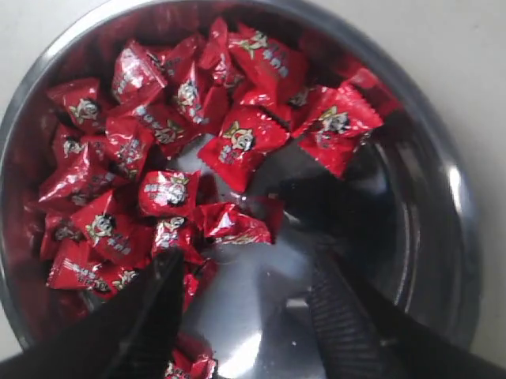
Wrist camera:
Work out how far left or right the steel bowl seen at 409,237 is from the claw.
right 0.074 meters
